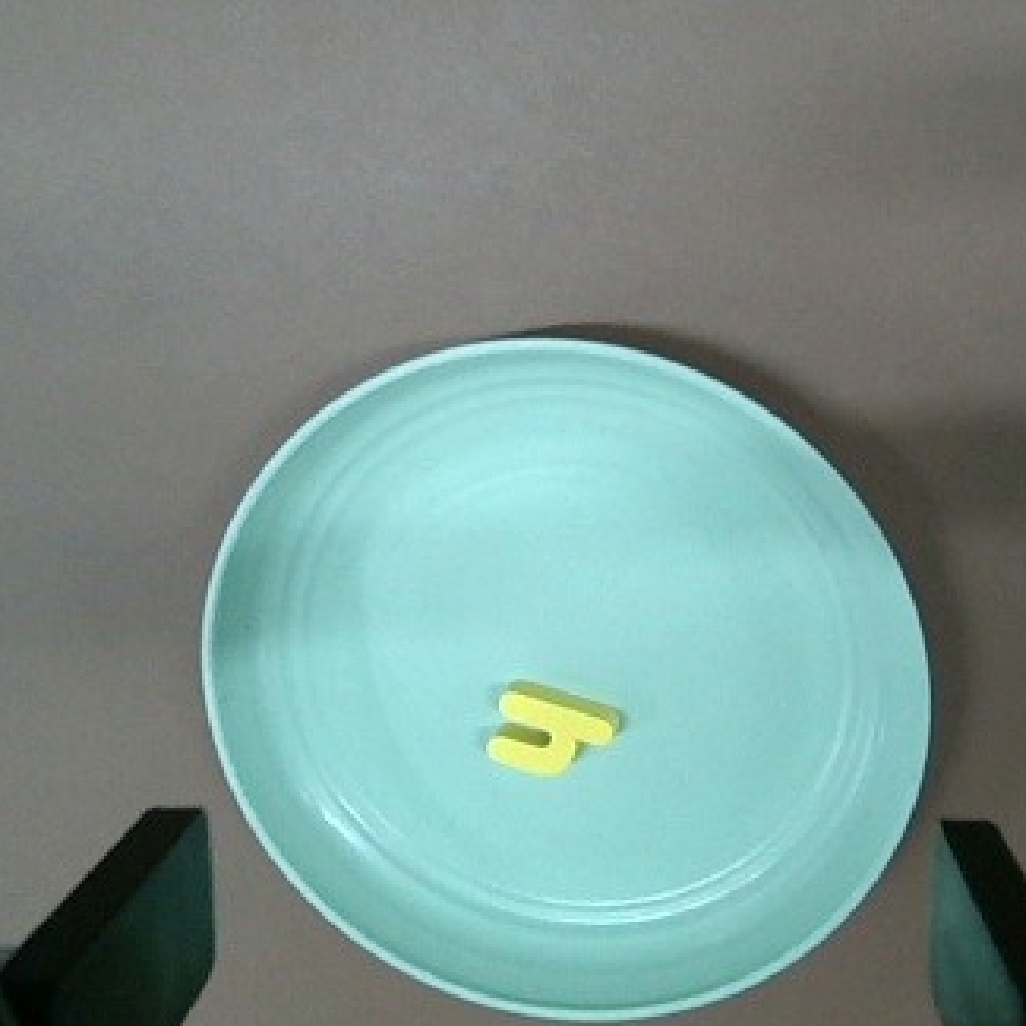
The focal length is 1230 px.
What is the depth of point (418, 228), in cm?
33.1
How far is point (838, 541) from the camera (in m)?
0.318
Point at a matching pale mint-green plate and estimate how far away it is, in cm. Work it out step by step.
Location: (572, 516)
Endpoints: (206, 678), (926, 678)
Apparent span = 926 − 206 = 720 px
True span ≈ 19.8 cm
Depth = focal length × true span / apparent span = 1230 × 19.8 / 720 = 33.8 cm
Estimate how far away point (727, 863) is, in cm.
35.5
